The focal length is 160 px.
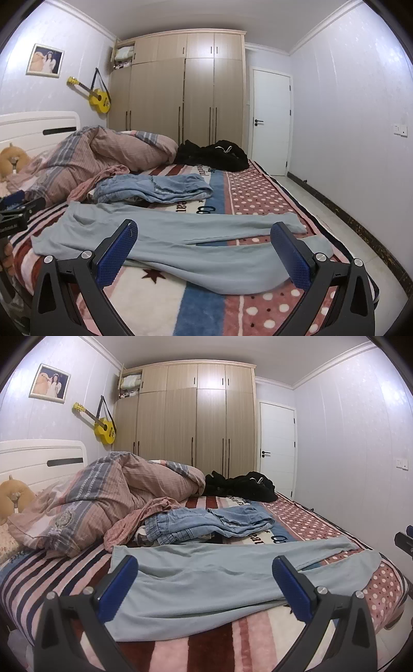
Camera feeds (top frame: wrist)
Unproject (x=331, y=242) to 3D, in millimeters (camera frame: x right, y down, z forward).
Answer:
(371, 192, 316)

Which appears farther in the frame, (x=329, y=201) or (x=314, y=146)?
(x=314, y=146)

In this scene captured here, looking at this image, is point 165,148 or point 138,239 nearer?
point 138,239

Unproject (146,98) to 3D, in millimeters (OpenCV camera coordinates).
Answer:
(-815, -1120, 2018)

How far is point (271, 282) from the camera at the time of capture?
235 millimetres

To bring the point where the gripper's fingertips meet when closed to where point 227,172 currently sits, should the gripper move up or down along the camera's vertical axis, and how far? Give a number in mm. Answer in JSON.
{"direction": "up", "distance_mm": 60}

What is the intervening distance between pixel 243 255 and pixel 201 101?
6.811ft

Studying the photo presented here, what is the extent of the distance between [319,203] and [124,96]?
10.487 feet

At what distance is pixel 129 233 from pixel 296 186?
275.0 centimetres

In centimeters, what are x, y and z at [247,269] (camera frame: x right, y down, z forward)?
(9.3, 19.5, 28.3)

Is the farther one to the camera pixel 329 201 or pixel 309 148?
pixel 309 148

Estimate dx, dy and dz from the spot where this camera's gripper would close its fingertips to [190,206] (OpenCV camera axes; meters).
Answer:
(-0.048, 0.079, 0.469)

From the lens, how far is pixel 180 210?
0.564 m

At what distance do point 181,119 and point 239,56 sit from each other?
129.7cm

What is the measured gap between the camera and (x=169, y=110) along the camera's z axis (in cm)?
206.5

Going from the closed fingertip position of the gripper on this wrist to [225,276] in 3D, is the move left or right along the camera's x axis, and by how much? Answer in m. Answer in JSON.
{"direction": "right", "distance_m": 0.043}

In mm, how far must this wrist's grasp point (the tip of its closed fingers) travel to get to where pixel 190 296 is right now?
211

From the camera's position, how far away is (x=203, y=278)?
0.254m

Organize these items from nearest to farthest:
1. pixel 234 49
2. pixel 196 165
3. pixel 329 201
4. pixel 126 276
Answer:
pixel 126 276
pixel 196 165
pixel 329 201
pixel 234 49

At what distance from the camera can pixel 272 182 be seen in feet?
2.841

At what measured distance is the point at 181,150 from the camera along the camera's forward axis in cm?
130.5

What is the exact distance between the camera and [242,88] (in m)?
1.937

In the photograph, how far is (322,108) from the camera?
1.588 meters

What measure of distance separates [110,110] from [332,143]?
10.583 feet

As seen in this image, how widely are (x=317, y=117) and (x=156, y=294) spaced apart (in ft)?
8.328

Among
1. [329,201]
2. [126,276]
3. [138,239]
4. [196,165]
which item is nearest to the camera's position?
[126,276]

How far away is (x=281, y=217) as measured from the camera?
46.3 cm
